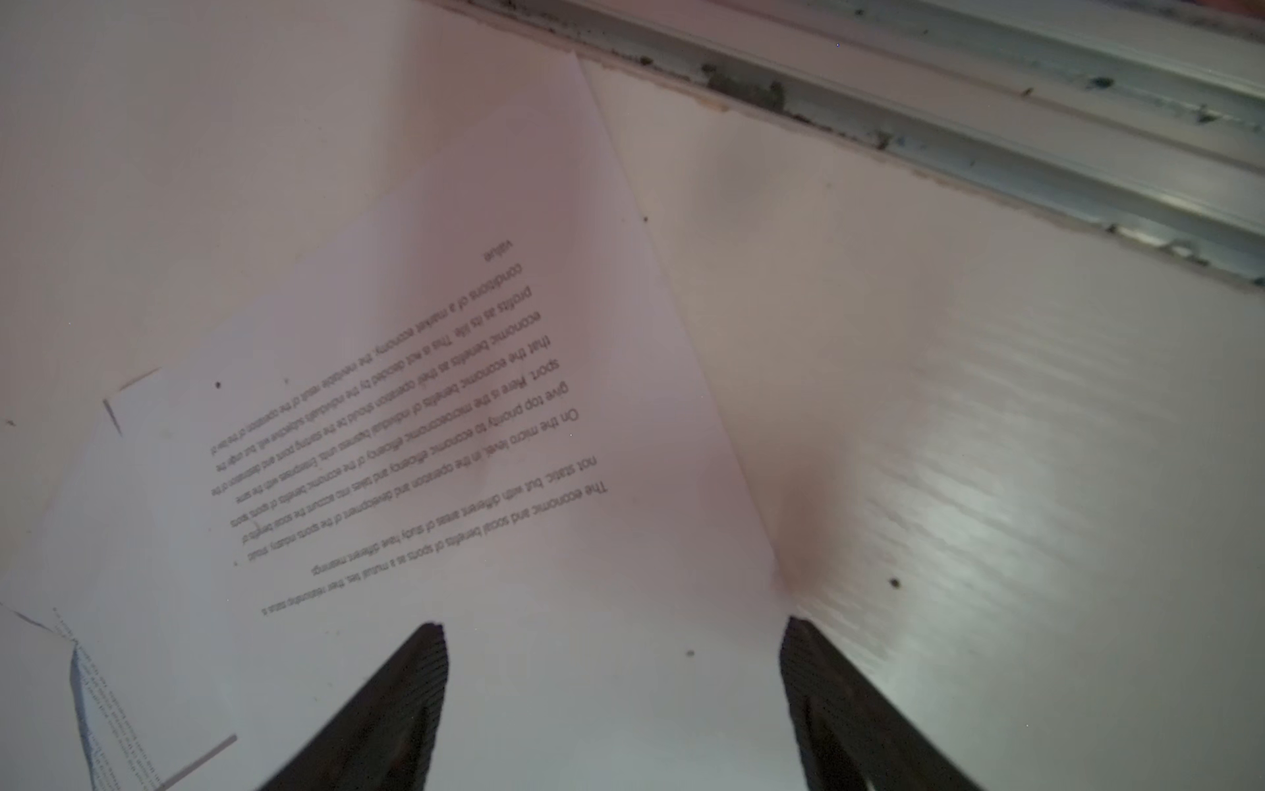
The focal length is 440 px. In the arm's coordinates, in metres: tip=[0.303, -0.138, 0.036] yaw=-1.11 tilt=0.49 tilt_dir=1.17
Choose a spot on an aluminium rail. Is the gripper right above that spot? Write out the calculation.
Aluminium rail: pixel (959, 137)
Going straight down, the gripper lands at: (634, 591)
Error right in the image ≈ 0.068 m
Error up in the image ≈ 0.100 m
Image right, in the arm's axes = (cos(yaw), sin(yaw)) = (cos(-1.11), sin(-1.11)) = (0.445, -0.896)
Image up, in the arm's axes = (-sin(yaw), cos(yaw)) = (0.896, 0.445)
Move = error right × image right + error up × image up = 0.068 × (0.445, -0.896) + 0.100 × (0.896, 0.445) = (0.120, -0.016) m
New position = tip + move = (0.303, -0.138) + (0.120, -0.016) = (0.423, -0.154) m
Distance to move = √(0.120² + (-0.016)²) = 0.121 m
Lined up (within 0.02 m)? 0.121 ≥ 0.02, so no
